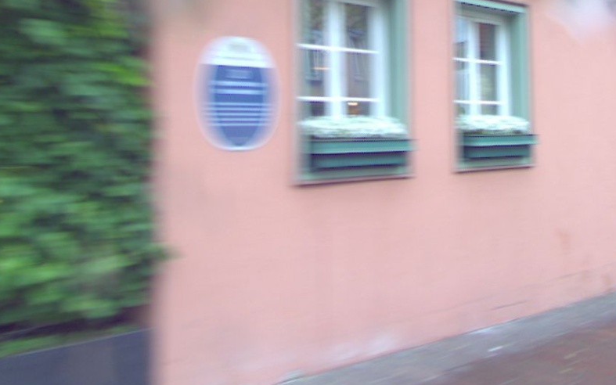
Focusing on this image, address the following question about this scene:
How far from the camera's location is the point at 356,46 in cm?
541

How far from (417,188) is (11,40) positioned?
117 inches

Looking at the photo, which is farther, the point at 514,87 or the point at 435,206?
the point at 514,87

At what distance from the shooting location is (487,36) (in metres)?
6.71

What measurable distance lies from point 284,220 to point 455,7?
2236mm

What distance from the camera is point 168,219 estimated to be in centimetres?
416

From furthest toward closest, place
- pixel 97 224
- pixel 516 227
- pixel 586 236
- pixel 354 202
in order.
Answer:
pixel 586 236 > pixel 516 227 > pixel 354 202 > pixel 97 224

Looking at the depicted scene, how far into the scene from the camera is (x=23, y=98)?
3.77 m

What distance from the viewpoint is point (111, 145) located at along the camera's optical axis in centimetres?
402

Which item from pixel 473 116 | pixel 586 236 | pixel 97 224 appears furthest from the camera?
pixel 586 236

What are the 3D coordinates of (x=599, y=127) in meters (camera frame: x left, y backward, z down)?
(-2.78, -7.52, -0.61)

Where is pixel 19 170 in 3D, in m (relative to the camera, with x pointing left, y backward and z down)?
(1.42, -3.77, -0.10)

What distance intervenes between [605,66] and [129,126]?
5288 millimetres

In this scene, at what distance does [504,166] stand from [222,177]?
286 centimetres

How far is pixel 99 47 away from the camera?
3935mm

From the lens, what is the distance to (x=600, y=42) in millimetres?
7505

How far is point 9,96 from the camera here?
3653 mm

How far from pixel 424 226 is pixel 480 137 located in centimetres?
84

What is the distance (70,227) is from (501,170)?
3698 mm

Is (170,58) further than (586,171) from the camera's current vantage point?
No

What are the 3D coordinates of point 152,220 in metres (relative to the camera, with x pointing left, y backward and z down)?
(0.82, -4.10, 0.14)

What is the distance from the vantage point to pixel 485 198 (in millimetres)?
6180

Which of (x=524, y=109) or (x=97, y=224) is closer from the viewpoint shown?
(x=97, y=224)
